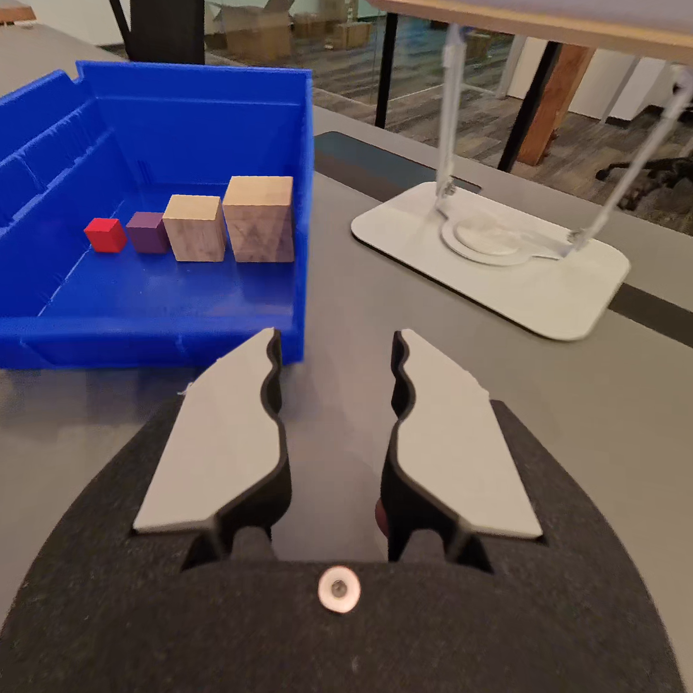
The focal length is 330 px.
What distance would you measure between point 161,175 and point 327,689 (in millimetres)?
447

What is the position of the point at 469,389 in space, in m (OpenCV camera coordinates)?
(0.035, 0.013, 0.096)

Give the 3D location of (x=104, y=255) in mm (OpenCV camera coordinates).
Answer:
(-210, -78, 286)

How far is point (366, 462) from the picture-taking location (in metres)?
0.18

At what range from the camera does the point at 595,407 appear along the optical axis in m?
0.21

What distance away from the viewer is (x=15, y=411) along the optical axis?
18.9cm

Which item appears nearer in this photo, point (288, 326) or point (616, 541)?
point (616, 541)

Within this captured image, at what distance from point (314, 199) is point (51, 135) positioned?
227mm

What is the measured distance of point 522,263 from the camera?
0.31 m

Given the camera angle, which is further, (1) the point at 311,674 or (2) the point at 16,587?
(2) the point at 16,587

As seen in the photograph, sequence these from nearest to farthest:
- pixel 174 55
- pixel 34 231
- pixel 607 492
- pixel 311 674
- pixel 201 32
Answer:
pixel 311 674 → pixel 607 492 → pixel 34 231 → pixel 201 32 → pixel 174 55

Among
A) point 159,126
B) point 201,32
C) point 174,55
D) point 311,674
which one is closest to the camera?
point 311,674

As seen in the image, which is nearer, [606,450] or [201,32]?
[606,450]

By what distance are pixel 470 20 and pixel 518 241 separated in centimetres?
16.8

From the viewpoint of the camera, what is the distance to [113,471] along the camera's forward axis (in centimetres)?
6.7

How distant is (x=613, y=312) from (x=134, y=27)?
63.31 inches

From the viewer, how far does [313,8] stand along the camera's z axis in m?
4.67

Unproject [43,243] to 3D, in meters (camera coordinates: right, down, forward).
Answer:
(-0.226, -0.076, 0.244)

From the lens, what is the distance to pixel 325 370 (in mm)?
222

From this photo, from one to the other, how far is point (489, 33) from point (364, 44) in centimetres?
160.3

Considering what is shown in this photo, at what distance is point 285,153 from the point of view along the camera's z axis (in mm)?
370

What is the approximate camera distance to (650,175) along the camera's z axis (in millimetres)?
2296

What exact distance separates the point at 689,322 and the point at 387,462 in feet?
1.08
